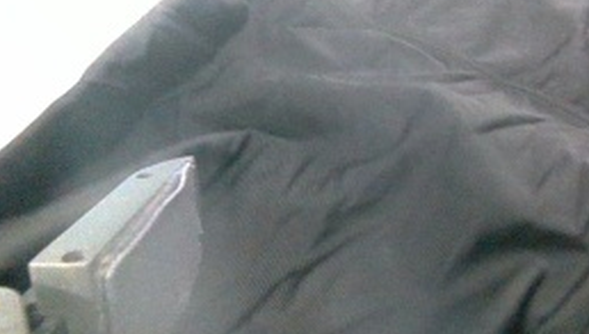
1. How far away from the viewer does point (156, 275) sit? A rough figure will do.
Point (156, 275) has a depth from the camera of 8 centimetres.
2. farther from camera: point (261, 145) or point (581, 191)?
Of point (261, 145) and point (581, 191), the camera is farther from point (261, 145).
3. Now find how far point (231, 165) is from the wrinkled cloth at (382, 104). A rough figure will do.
Measured in 3D, the distance from the wrinkled cloth at (382, 104) to point (231, 165) is 6 centimetres.
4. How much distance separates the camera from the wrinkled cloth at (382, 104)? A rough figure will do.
Along the camera's viewing axis, the wrinkled cloth at (382, 104) is 19 centimetres out.
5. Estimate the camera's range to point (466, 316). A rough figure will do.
From where the picture was taken, point (466, 316) is about 14 centimetres away.
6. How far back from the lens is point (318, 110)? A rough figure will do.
Point (318, 110) lies at roughly 20 centimetres from the camera.
